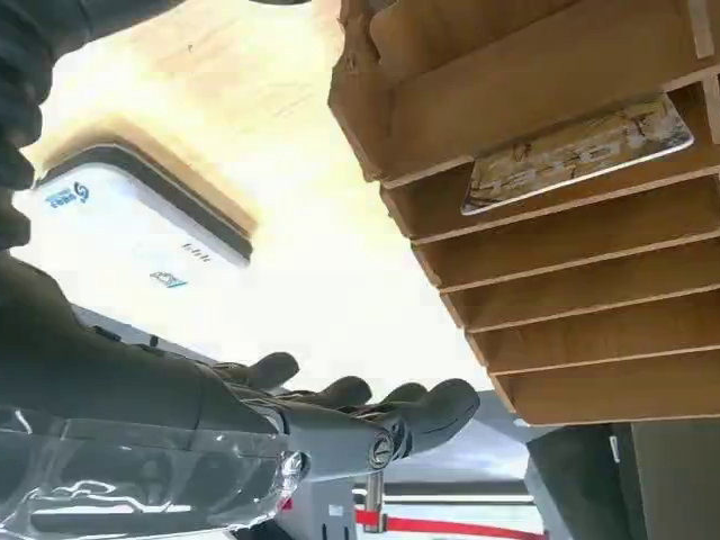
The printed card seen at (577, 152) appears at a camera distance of 12.7 cm.
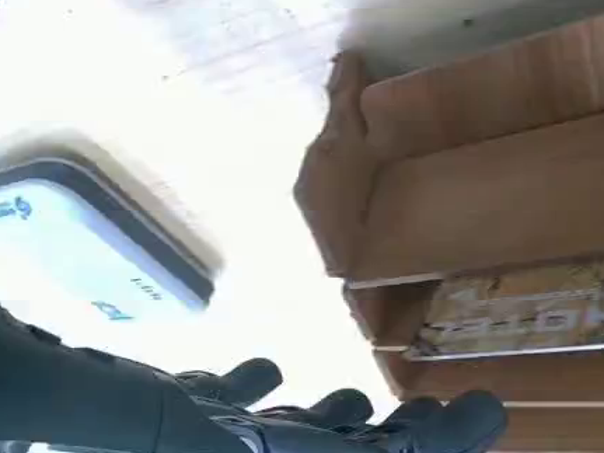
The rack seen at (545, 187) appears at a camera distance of 16.9 cm.
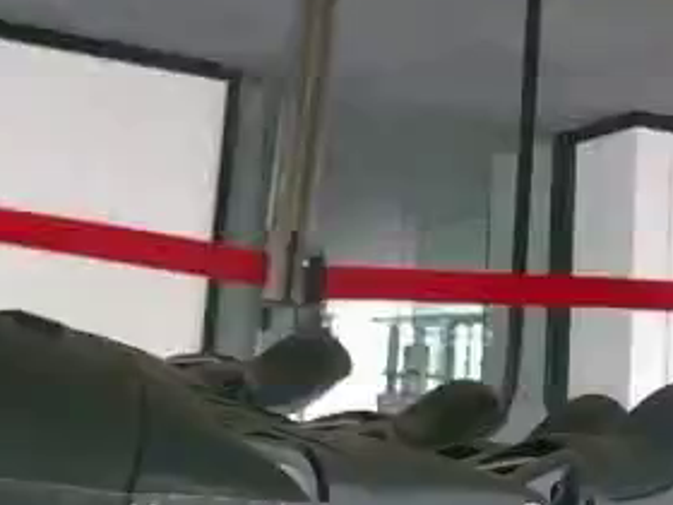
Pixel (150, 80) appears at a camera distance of 380.9 cm.
